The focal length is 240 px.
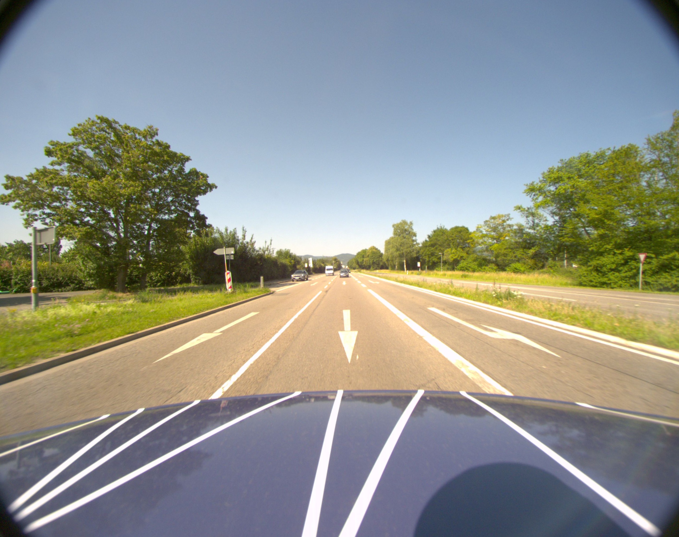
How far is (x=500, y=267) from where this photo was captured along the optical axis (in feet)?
159

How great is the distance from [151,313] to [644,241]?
109 feet

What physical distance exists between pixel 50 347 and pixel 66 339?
0.36 meters

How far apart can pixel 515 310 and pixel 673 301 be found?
12.6m

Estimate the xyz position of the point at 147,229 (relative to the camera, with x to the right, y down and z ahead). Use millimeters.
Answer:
(-15558, -3317, 19231)

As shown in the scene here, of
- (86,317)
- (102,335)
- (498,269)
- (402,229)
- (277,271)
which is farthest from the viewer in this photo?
(402,229)

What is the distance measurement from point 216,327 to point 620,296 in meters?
21.6

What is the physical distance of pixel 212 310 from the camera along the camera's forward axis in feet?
32.3

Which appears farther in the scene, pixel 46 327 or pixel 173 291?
pixel 173 291

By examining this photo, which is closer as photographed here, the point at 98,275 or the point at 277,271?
the point at 98,275

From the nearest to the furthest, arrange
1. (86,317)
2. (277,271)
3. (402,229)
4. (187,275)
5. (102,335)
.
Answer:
(102,335) → (86,317) → (187,275) → (277,271) → (402,229)

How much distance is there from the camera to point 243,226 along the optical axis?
29607mm

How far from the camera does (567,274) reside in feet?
109

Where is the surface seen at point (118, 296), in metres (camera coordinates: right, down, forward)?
(-15.36, 1.73, 16.45)

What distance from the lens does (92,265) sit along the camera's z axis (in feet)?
54.1

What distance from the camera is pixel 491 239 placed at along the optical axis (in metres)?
51.4

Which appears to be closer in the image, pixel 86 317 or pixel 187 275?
pixel 86 317

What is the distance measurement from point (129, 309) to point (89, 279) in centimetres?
1120

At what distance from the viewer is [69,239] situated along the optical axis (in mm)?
13442

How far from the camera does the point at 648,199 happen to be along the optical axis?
17545mm

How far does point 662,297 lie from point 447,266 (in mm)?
50034

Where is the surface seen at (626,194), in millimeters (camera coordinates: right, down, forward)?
(21429, -5749, 17905)

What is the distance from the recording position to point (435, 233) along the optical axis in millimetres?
75988
